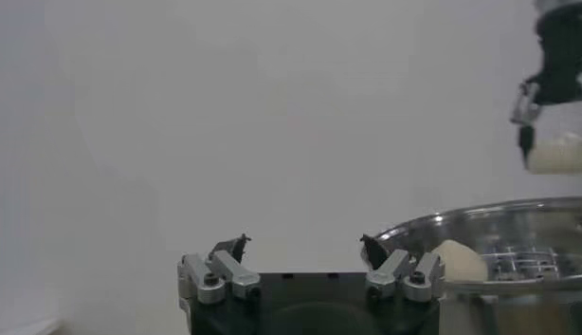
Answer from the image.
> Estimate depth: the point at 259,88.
67.7 centimetres, roughly.
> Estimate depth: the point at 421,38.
70.7 centimetres, roughly.
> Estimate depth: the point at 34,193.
63.7 centimetres, roughly.
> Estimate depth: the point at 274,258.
68.5 centimetres, roughly.
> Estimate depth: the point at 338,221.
69.5 centimetres, roughly.
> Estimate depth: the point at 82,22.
63.8 centimetres, roughly.
